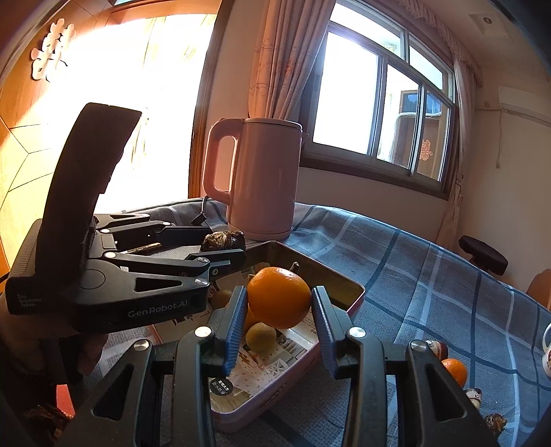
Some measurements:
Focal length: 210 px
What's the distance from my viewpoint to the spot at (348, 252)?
37.9 cm.

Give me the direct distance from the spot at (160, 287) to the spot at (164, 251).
About 24.4 cm apart.

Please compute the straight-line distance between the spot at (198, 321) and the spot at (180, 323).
Straight line: 2.0 cm.

